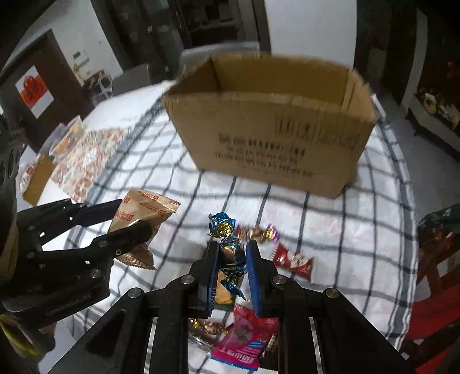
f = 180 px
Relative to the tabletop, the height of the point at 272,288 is 0.14m.
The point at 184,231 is 0.00m above the tabletop.
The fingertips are 0.10m off the tabletop.
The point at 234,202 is 0.00m above the tabletop.
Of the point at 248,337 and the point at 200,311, the point at 200,311 is higher.
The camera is 0.23m above the tabletop.
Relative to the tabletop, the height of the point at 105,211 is 0.13m.
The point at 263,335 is 0.02m above the tabletop.
